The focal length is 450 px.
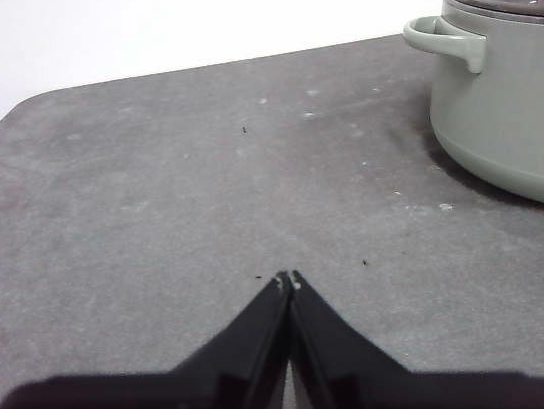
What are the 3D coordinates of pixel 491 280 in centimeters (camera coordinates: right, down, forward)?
(13.4, 4.6, 27.5)

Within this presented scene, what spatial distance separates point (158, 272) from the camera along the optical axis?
32.7 centimetres

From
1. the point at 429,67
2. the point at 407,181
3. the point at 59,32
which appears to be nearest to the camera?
the point at 407,181

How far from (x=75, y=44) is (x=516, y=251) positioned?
0.666m

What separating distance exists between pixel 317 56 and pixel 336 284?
0.499 meters

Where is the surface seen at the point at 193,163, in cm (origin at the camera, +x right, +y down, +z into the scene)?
(-7.9, -4.1, 45.7)

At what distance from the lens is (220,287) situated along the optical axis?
305 mm

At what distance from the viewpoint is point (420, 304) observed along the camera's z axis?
26.8 centimetres

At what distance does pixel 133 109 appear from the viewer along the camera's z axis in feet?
2.000

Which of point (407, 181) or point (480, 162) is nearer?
point (480, 162)

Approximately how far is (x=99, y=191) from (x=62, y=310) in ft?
0.502

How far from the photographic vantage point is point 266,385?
0.303ft

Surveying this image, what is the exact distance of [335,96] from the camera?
0.557 m

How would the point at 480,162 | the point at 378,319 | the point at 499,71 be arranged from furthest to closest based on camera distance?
the point at 480,162 > the point at 499,71 > the point at 378,319

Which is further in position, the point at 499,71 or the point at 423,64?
the point at 423,64

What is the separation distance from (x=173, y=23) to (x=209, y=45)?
0.202ft

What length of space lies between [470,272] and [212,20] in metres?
0.574

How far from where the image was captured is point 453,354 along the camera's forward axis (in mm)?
238

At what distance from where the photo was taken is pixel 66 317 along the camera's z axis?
30.3 cm

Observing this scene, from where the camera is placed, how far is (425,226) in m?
0.326

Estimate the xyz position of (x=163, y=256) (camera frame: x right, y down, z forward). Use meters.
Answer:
(-0.081, 0.039, 0.341)

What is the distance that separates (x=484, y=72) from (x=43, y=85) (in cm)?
65.9

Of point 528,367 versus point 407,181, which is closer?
point 528,367
